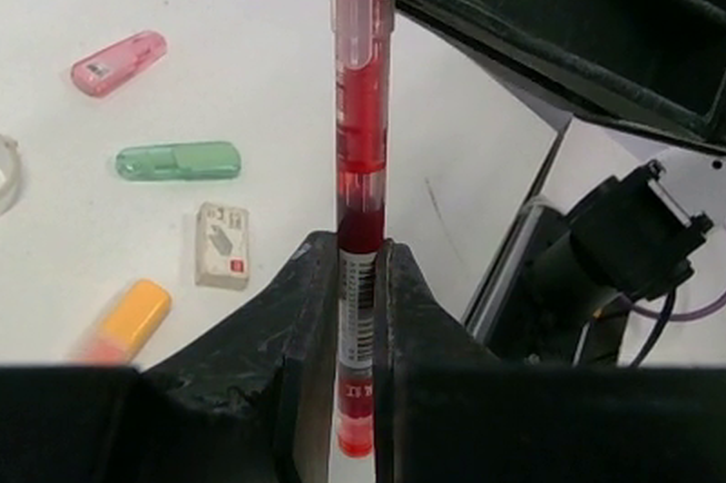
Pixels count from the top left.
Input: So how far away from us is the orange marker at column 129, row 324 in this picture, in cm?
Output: Approximately 38.7 centimeters.
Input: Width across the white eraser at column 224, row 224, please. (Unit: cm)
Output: Roughly 3.3 centimeters.
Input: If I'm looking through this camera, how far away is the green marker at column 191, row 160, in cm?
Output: 48.2 centimeters.
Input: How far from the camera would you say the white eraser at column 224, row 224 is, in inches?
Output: Maybe 18.1 inches.
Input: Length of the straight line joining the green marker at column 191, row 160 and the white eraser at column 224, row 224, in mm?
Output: The distance is about 55 millimeters.
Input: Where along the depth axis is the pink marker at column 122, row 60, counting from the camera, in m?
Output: It's 0.505 meters away.
